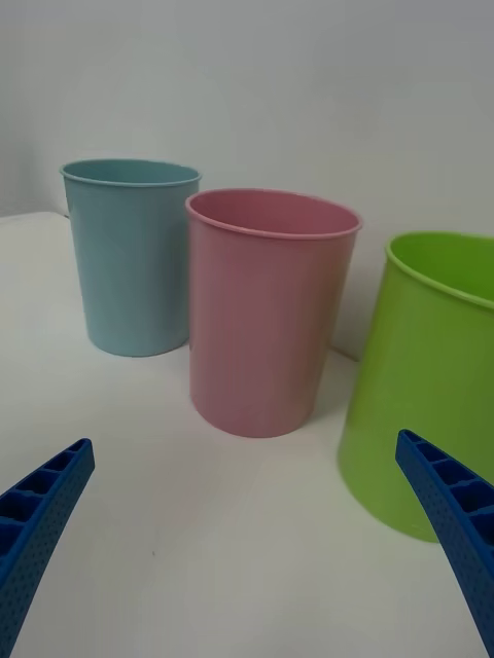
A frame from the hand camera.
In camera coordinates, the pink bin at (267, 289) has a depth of 33.4 centimeters.
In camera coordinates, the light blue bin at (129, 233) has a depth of 44.5 centimeters.
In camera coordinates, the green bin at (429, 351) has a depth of 26.8 centimeters.
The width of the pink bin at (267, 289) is 14.0 centimeters.
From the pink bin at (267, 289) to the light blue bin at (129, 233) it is 19.6 centimeters.
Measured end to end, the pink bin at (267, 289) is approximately 26.6 centimeters.
